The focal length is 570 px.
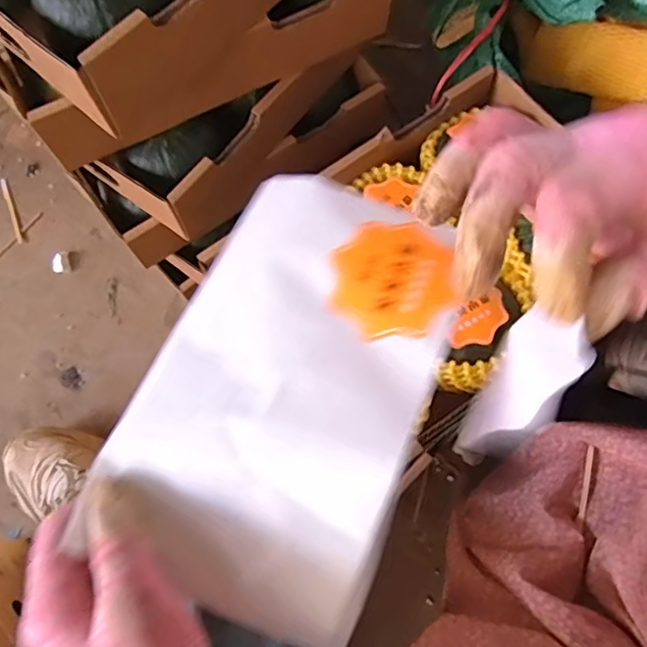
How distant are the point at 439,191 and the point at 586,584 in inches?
16.38

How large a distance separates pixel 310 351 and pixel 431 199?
3.46 inches

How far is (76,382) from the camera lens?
26.90 inches

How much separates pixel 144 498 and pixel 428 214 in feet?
0.564

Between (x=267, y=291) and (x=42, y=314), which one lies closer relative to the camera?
(x=267, y=291)

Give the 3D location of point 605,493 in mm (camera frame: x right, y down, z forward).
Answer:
(265, 160, 538)

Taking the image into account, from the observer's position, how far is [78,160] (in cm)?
43.9

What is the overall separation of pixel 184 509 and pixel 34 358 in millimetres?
524

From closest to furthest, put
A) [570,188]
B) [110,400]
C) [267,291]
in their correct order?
[570,188] < [267,291] < [110,400]

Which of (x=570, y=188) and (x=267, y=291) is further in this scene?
(x=267, y=291)

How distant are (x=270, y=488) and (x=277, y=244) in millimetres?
114

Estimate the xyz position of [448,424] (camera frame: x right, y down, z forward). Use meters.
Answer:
(0.091, 0.074, 0.418)

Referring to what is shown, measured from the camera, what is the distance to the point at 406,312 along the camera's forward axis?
259 millimetres

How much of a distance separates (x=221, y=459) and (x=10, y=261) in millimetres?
597

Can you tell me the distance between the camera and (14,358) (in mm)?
691

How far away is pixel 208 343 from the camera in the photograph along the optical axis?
0.270 m

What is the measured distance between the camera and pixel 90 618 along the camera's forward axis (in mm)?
219

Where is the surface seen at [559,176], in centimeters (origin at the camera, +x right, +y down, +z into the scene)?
(7.9, -4.9, 19.3)

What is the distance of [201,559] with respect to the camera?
25.4 cm

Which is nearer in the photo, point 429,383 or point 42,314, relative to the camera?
point 429,383

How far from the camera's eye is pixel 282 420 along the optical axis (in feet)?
0.836

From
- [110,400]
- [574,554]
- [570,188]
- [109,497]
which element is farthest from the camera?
[110,400]

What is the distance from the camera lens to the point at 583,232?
0.605 feet
